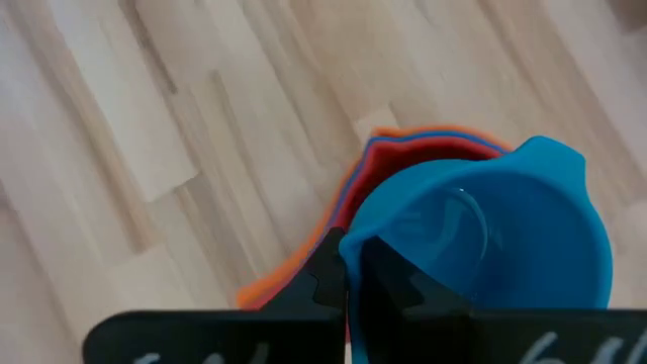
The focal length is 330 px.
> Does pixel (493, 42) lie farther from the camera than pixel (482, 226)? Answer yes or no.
yes
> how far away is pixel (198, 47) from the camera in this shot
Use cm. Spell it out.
twenty centimetres
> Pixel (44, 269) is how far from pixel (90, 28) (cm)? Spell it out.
sixteen centimetres
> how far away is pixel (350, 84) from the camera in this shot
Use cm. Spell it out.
eighteen centimetres
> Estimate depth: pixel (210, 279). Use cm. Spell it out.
twenty centimetres
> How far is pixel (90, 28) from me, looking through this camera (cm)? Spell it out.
twenty-one centimetres
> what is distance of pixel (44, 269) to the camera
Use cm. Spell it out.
twenty-two centimetres
